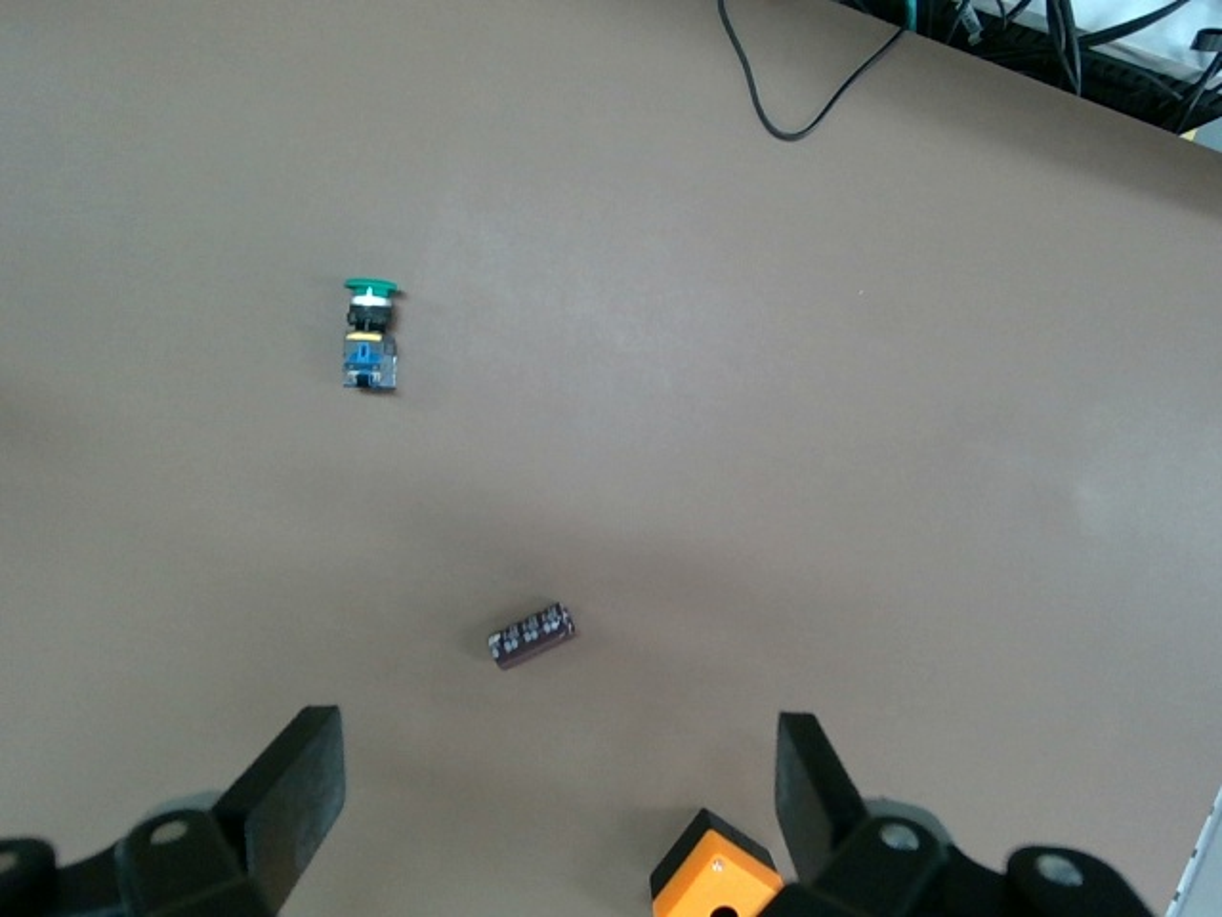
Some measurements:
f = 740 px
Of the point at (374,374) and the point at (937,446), the point at (937,446) is lower.
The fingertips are 41 cm off the tabletop.
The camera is 57 cm above the tabletop.
